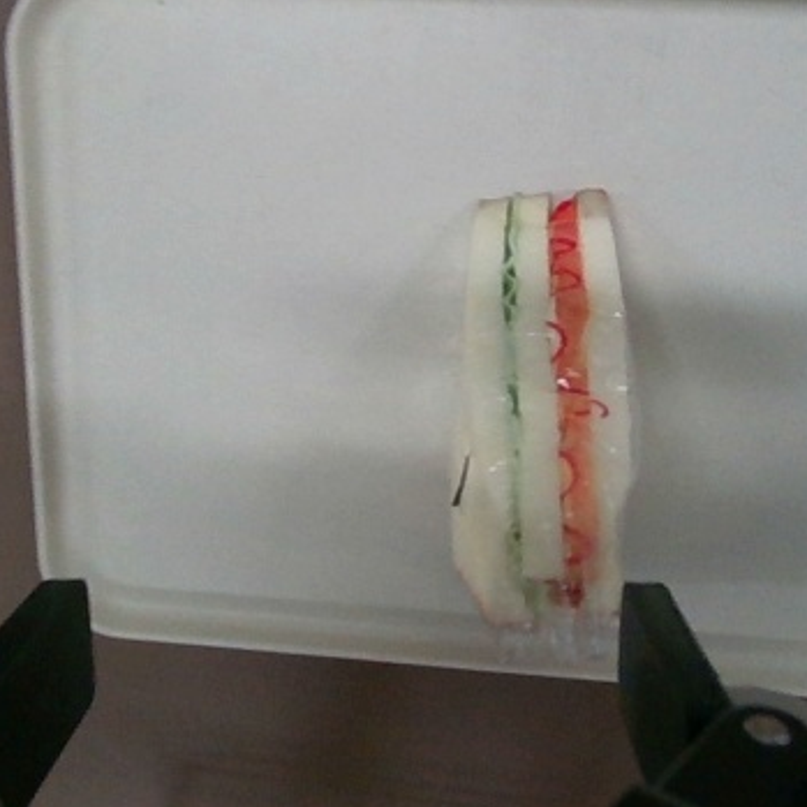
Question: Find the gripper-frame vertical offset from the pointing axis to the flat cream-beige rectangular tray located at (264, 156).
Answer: up by 7.8cm

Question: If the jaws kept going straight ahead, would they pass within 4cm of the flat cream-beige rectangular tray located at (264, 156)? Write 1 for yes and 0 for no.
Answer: 0

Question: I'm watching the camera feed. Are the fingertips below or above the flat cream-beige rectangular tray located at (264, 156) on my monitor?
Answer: below

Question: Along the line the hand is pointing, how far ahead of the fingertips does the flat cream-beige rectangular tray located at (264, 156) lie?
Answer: 17.9cm

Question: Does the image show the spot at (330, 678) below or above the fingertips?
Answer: below

